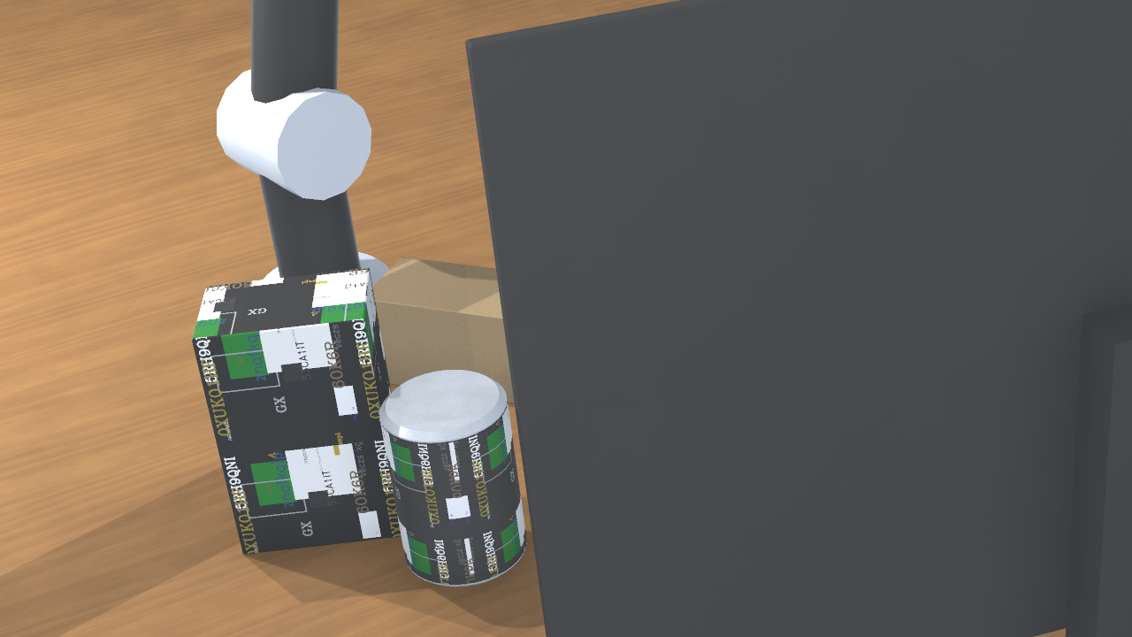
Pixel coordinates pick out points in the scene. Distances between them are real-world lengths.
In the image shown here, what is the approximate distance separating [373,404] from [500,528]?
0.105m

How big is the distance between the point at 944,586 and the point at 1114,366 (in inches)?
4.98

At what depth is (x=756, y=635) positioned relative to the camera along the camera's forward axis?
0.721 metres

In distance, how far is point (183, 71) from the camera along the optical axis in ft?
6.016

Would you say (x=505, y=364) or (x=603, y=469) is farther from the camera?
(x=505, y=364)

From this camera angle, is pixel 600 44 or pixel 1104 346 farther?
pixel 1104 346

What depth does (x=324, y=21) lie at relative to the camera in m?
1.201

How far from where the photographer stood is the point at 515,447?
1.149 m

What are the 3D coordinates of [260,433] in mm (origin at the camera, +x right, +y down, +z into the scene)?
(-181, 68, 1032)

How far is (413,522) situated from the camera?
100.8 cm

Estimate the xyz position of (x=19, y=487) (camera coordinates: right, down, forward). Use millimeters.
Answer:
(-367, 113, 1168)

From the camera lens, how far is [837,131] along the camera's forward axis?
0.620 metres

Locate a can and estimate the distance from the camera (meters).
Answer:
[454,477], 0.983 meters

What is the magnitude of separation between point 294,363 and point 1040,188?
49.6 centimetres

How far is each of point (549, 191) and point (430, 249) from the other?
817mm

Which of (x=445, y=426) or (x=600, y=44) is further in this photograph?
(x=445, y=426)

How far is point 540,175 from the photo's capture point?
0.599 meters

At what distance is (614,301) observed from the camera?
2.066ft
